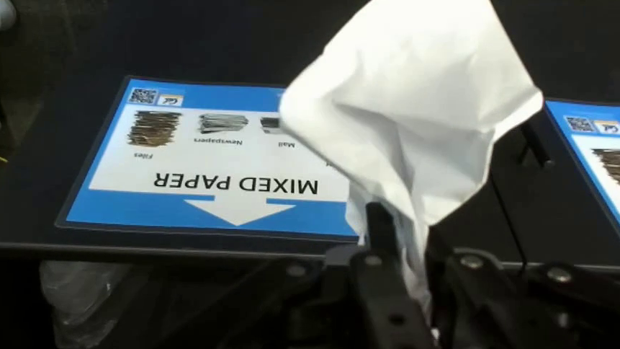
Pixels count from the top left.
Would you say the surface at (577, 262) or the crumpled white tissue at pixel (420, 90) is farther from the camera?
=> The surface at (577, 262).
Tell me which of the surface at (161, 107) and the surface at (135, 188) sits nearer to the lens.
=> The surface at (135, 188).
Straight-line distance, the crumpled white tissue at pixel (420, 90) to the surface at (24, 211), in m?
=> 0.395 m.
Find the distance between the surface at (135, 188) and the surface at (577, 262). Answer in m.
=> 0.378 m.
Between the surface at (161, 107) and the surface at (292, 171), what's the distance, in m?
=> 0.164 m.
